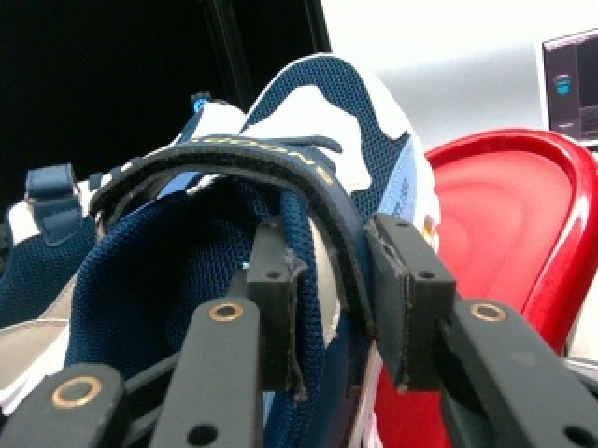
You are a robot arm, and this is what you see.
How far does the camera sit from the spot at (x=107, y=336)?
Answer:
12.1 cm
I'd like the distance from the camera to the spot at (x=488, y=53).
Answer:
134.1 cm
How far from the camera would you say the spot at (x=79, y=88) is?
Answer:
111.2 cm
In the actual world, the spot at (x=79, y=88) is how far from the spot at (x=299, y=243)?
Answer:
124.5 cm
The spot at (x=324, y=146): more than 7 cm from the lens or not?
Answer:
yes
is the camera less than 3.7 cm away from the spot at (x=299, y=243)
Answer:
no
